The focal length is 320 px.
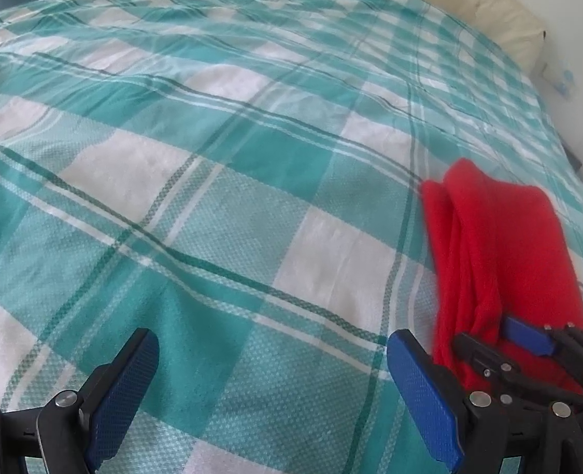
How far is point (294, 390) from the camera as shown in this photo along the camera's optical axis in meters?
0.147

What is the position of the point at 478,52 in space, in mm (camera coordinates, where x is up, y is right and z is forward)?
(772, 798, 1012)

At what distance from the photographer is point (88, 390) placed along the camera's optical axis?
67 millimetres

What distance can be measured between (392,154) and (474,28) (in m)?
1.331

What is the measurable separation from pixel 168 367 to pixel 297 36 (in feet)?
2.077

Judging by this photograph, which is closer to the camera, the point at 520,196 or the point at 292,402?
the point at 292,402

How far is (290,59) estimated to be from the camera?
421 millimetres

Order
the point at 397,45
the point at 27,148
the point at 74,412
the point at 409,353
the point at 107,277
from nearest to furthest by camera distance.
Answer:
the point at 74,412 < the point at 409,353 < the point at 107,277 < the point at 27,148 < the point at 397,45

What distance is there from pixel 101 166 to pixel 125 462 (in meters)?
0.192

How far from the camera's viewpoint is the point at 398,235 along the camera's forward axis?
0.791 ft

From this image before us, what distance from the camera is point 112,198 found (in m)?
0.188

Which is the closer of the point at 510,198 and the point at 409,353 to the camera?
the point at 409,353

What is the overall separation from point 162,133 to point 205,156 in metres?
0.047

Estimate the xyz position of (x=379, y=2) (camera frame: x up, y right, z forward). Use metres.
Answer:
(0.919, 0.359, 0.977)

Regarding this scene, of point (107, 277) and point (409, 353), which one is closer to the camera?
point (409, 353)

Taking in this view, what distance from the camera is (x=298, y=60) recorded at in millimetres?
427

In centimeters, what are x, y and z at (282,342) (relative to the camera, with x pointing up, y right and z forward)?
(-5.6, -0.4, 16.3)

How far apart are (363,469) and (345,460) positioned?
1.2cm

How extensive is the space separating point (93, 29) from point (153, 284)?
0.506 meters

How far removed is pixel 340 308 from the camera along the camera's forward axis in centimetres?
19.4

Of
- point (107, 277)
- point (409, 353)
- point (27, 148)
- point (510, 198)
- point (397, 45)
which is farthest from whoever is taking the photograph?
point (397, 45)

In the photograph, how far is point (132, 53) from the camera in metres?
0.330

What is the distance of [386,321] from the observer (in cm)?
19.6
